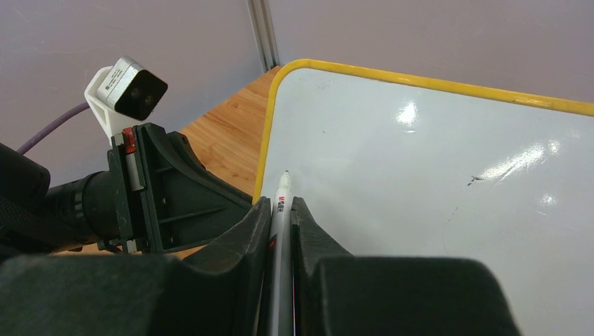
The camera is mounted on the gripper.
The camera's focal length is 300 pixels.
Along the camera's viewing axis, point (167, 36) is 522 millimetres out.
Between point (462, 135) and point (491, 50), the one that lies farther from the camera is point (491, 50).
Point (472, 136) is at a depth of 170 millimetres.
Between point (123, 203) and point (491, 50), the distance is 441 millimetres.
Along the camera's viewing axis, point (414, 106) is 179 millimetres out.
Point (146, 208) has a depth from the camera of 215 millimetres.
